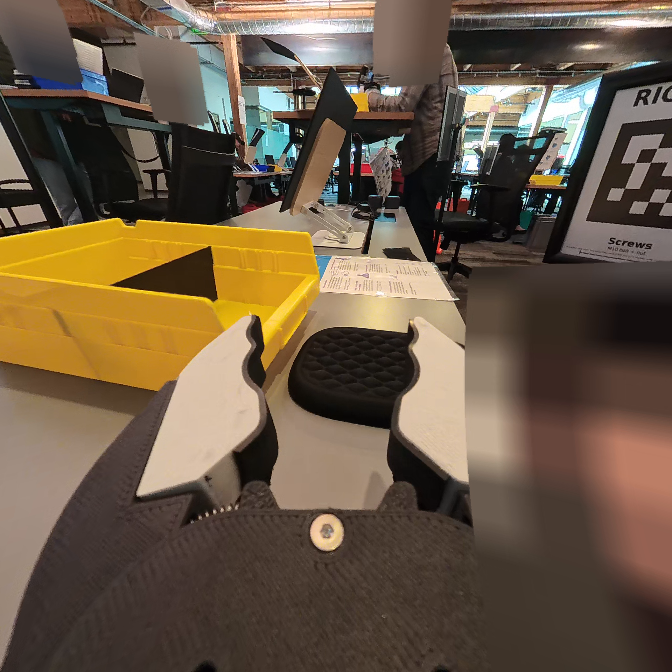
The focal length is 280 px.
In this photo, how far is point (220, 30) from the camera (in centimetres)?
456.0

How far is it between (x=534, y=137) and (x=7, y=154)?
577.0 centimetres

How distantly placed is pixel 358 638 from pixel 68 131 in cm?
317.5

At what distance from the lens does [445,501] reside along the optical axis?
63 millimetres

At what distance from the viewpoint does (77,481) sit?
0.176 meters

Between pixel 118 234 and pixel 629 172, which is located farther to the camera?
pixel 629 172

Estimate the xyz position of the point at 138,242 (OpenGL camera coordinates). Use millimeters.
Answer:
(-276, 130, -394)

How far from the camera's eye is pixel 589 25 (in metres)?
4.003

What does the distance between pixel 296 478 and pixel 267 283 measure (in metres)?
0.265

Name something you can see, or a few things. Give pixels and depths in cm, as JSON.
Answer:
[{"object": "grey table", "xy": [54, 428], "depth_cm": 20.9}]

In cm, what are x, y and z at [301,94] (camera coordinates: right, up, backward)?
(-56.5, 396.2, -462.2)

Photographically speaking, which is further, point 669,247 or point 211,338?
point 669,247

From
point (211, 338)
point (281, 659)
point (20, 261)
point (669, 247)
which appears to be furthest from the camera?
point (669, 247)

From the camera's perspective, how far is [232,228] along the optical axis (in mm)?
362

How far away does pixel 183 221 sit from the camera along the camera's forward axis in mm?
1020

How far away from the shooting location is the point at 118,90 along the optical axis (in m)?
1.911

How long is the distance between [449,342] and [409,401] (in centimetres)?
3.7

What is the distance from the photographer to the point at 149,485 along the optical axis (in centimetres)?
6.1
